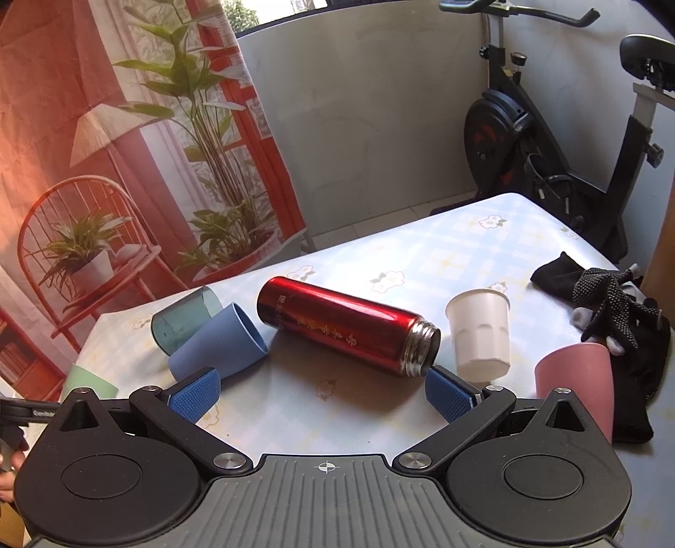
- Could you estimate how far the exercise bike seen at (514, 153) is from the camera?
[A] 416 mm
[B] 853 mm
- [B] 853 mm
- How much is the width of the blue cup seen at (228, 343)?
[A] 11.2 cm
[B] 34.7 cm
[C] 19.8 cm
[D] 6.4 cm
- [D] 6.4 cm
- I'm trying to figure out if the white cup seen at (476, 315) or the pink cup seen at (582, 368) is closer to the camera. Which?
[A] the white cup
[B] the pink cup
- [B] the pink cup
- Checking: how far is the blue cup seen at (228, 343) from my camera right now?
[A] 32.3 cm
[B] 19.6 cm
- [A] 32.3 cm
